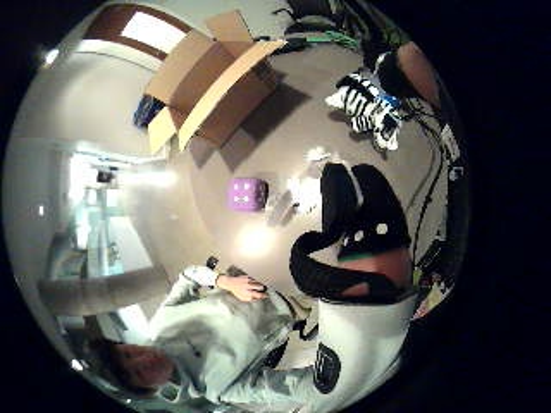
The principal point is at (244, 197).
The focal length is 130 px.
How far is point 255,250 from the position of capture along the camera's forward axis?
34.7 centimetres

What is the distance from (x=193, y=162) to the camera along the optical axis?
492 mm

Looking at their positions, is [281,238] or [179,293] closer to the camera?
[281,238]

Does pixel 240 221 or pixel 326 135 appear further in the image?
pixel 240 221

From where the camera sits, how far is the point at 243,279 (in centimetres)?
45.6

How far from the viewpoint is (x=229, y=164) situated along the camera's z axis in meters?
0.39

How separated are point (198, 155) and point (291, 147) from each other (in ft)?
1.10

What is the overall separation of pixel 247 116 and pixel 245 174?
0.18 m

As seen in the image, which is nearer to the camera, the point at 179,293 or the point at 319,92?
the point at 319,92

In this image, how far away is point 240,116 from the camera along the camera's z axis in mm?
344

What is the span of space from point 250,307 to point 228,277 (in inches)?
5.93

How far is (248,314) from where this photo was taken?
1.312 ft

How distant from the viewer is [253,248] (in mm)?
350

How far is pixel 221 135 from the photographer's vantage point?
36.5 centimetres

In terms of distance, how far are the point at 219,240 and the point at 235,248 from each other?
63 mm

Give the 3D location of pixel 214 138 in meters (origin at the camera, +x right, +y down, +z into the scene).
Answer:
(-0.087, -0.171, 0.362)

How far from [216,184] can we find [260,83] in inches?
12.79

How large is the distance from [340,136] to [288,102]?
0.544 feet

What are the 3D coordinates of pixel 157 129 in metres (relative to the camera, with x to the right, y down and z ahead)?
(-0.275, -0.214, 0.346)

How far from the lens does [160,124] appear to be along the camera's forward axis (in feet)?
1.14

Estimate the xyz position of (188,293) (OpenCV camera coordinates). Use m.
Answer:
(-0.249, 0.430, 0.483)
